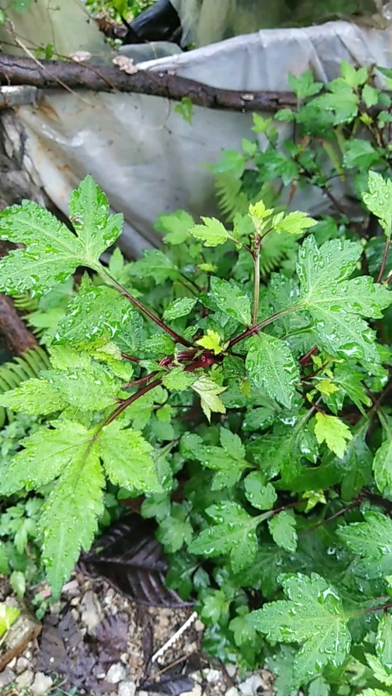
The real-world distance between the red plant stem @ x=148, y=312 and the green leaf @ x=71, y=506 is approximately 152mm.
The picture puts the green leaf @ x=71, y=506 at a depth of 426mm.
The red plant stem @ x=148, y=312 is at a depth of 484mm.
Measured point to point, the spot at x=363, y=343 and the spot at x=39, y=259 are 241mm apart.
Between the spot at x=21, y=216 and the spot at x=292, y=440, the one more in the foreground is the spot at x=21, y=216.
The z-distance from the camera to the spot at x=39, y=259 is 458mm.
